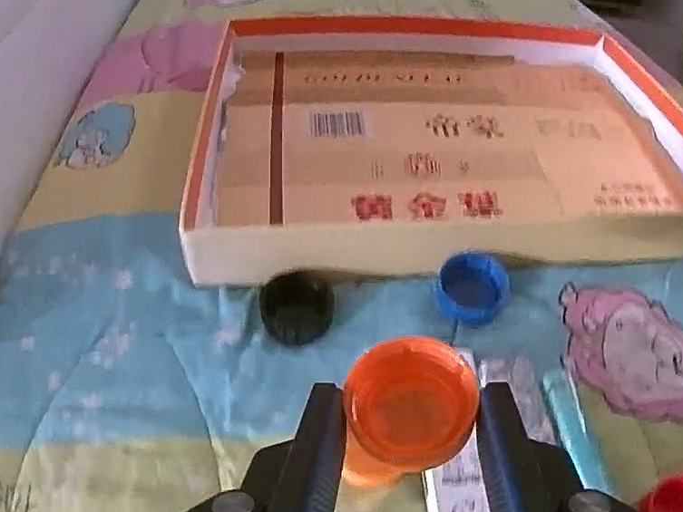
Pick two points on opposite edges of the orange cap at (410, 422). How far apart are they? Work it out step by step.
True size ≈ 3.2 cm
Opposite edges: (410, 336), (410, 474)
Apparent size = 474 - 336 = 138 px
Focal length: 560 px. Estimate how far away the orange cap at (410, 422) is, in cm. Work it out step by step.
Distance = focal length * true size / apparent size = 560 * 3.2 / 138 = 13.0 cm
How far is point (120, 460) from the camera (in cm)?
16.9
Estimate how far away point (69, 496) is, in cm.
15.5
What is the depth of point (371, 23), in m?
0.387
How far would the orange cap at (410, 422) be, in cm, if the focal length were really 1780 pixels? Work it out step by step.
Distance = focal length * true size / apparent size = 1780 * 3.2 / 138 = 41.3 cm
